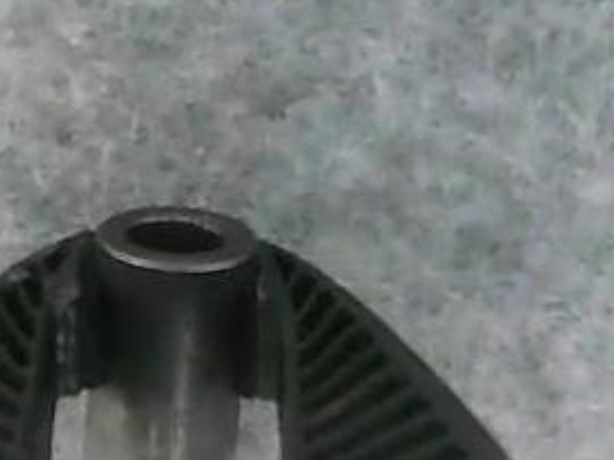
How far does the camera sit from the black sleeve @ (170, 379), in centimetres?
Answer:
11.5 cm.
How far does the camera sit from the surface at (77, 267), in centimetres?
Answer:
11.5 cm.
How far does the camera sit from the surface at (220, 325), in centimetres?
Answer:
11.5 cm.
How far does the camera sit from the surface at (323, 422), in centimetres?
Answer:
9.8 cm.
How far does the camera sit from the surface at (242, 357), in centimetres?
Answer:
11.9 cm.
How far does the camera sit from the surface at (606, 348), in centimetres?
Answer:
13.4 cm.
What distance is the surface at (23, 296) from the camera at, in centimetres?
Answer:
11.2 cm.
